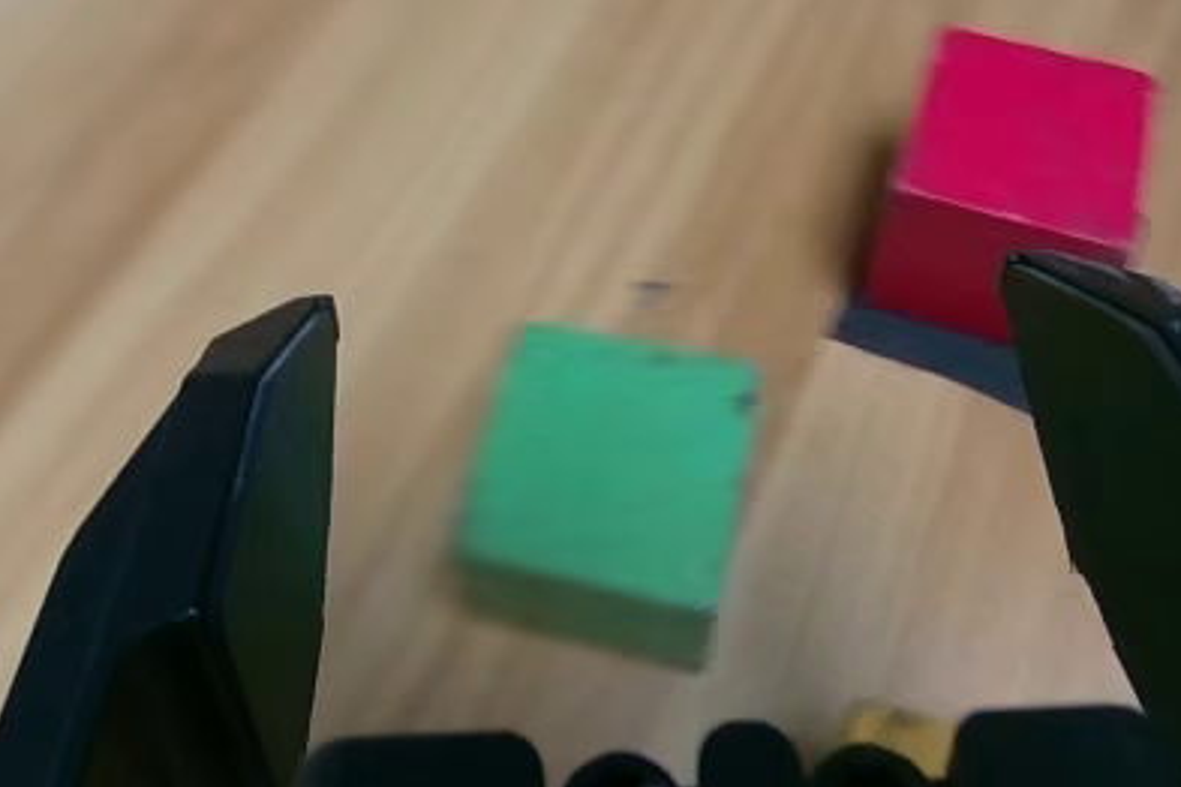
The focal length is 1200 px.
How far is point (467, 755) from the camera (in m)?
0.063
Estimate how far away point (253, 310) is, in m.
0.248
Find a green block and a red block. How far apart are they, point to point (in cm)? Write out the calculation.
Green block: at (608, 488), depth ≈ 18.1 cm
Red block: at (1008, 178), depth ≈ 20.3 cm
Difference across the image ≈ 8.5 cm
Depth difference = 20.3 - 18.1 = 2.2 cm
Distance = √(difference across the image² + depth difference²) = √(8.5² + 2.2²) = 8.8 cm
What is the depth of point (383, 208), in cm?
25.9
